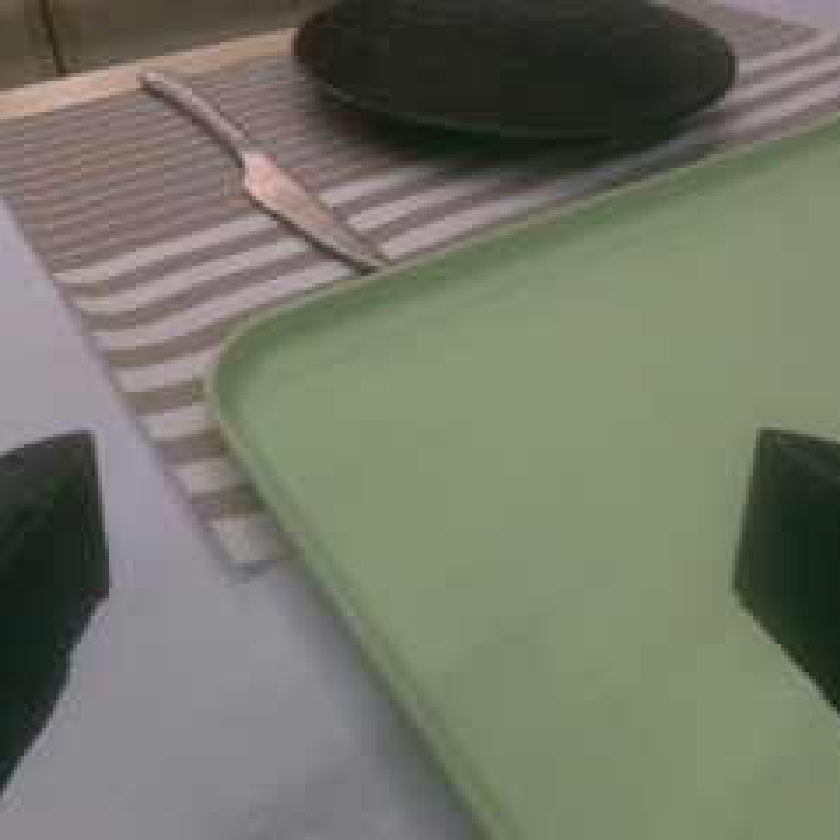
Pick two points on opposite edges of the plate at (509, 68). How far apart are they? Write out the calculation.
True span: about 19.3 cm
Edge pixels: (302, 70), (733, 70)
Span in pixels = 733 - 302 = 431 px
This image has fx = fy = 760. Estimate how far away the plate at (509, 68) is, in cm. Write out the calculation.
Distance = focal length * true span / span in pixels = 760 * 19.3 / 431 = 34.0 cm
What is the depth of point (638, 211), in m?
0.280
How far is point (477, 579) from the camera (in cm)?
17.6
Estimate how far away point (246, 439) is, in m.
0.207
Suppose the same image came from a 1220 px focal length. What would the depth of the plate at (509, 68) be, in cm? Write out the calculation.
Distance = focal length * true span / span in pixels = 1220 * 19.3 / 431 = 54.6 cm
